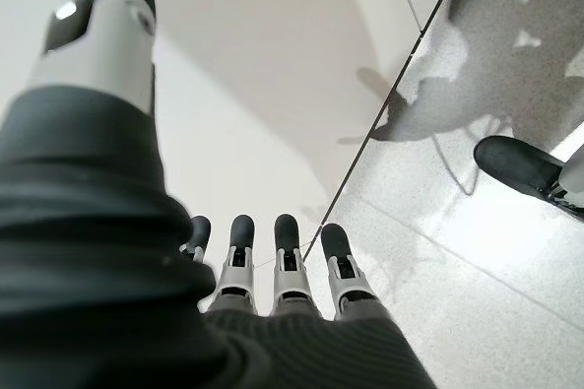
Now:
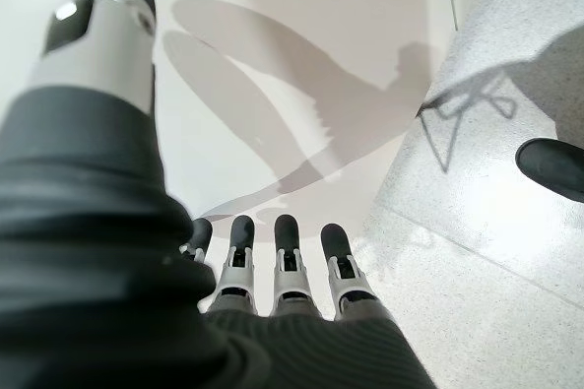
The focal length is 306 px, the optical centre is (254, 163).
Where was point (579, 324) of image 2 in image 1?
[527, 313]
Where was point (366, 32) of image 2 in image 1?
[313, 7]
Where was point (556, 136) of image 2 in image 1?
[512, 134]
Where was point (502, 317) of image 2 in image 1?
[456, 304]
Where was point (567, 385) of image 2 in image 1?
[515, 373]
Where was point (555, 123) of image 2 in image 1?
[511, 122]
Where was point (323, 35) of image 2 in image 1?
[266, 0]
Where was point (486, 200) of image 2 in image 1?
[446, 192]
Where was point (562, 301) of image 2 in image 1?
[511, 290]
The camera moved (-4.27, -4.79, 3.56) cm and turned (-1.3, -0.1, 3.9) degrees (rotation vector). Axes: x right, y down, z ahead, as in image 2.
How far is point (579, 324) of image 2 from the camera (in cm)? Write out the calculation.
In image 1: (527, 313)
Lens distortion: too large to triangulate
Depth by eye ≈ 49.3 cm
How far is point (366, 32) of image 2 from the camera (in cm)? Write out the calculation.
In image 1: (313, 7)
Lens distortion: small
With the camera's turn undone = (313, 7) rotated by (1.3, 0.1, -3.9) degrees = (303, -6)
Disparity in x = 303 - 366 = -63 px
Pixels from centre = 303 - 254 = 49 px
Depth = (focal length · move right - pixels from centre · move ahead) / disparity = (306 · (-4.27) - 49 · 3.56) / (-63) = (-1306.62 - 174.44) / (-63) = -1481.06 / (-63) = 23.5 cm
